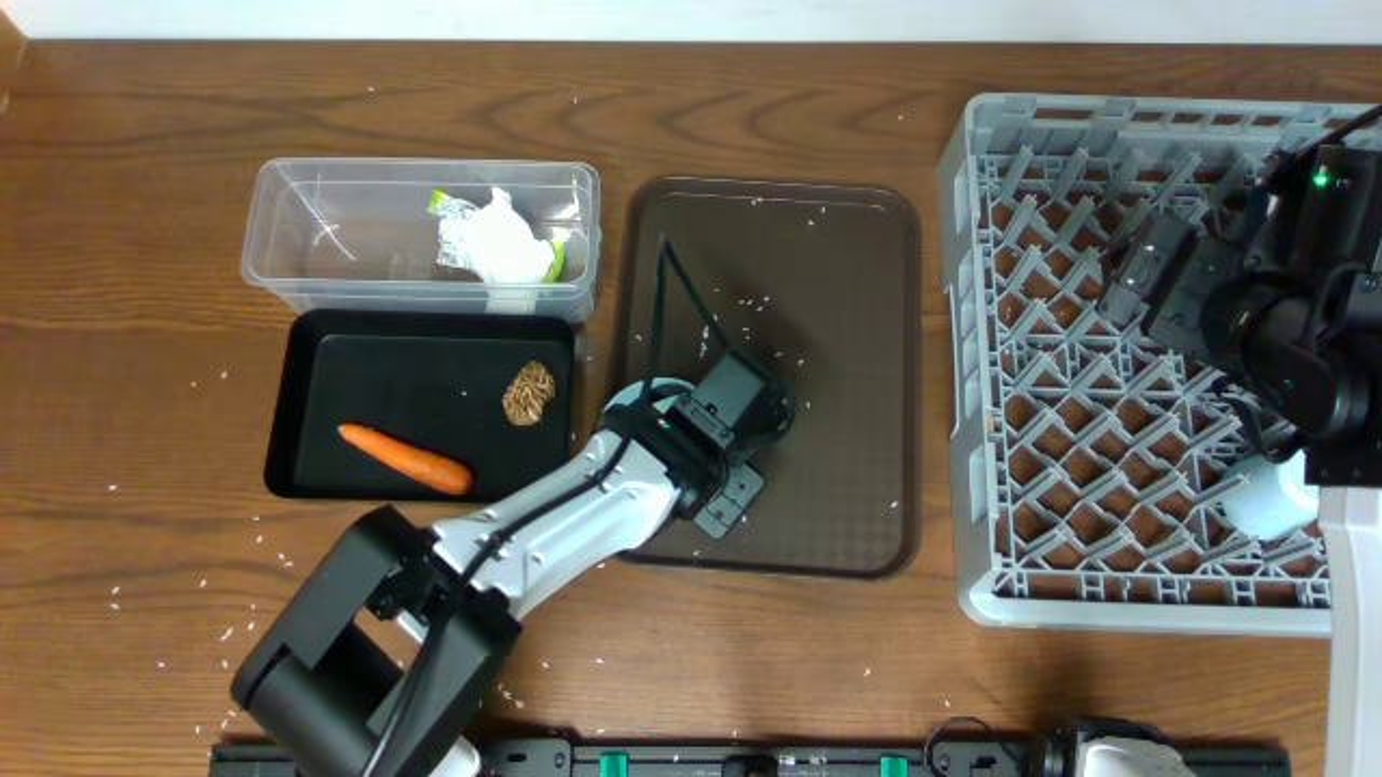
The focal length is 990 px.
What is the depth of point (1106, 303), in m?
0.588
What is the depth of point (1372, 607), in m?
0.396
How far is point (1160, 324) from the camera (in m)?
0.563
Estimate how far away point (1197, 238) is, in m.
0.548
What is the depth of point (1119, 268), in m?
0.576
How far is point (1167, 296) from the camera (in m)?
0.558
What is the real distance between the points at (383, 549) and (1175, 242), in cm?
46.4
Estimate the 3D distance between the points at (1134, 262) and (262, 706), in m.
0.520
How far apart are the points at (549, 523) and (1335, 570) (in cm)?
36.2
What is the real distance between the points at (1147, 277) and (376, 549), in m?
0.451
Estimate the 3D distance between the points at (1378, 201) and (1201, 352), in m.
0.157
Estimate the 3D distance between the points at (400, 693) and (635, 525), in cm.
18.3
